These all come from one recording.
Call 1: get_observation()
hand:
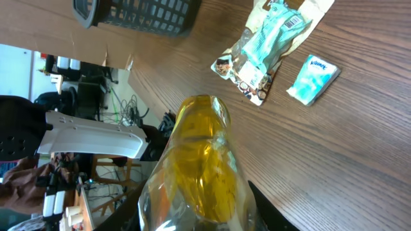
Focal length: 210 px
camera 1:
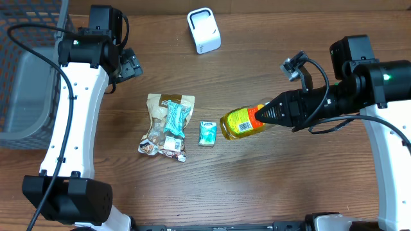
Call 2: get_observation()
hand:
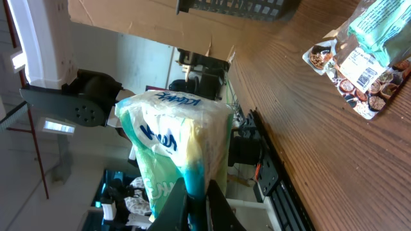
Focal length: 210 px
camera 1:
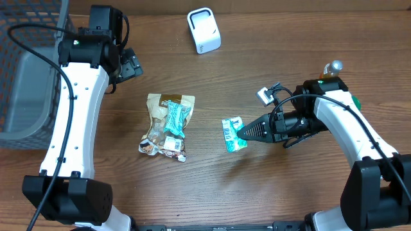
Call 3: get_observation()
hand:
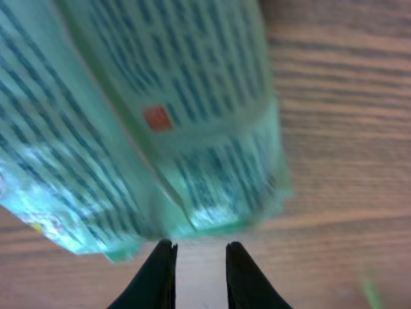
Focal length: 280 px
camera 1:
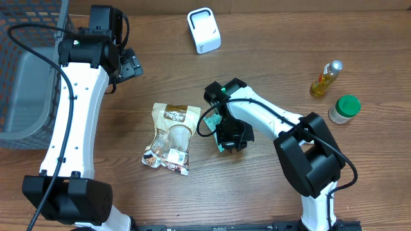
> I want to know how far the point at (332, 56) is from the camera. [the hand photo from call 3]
Looks like 75 millimeters.
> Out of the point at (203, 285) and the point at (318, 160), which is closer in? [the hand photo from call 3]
The point at (318, 160) is in front.
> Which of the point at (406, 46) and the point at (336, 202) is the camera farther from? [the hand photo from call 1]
The point at (336, 202), I'd say.
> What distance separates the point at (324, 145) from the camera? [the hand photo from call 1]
It's 348 millimeters away.
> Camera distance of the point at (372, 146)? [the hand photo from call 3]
Approximately 98 millimeters.
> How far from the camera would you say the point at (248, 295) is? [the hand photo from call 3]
Depth: 61 millimeters.
